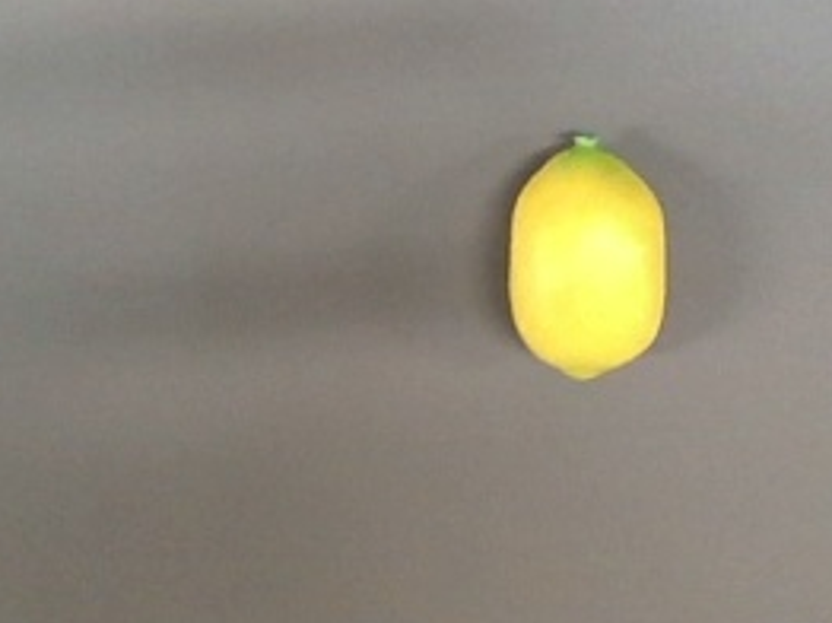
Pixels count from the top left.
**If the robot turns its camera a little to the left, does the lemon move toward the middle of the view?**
no

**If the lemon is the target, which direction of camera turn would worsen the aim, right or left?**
left

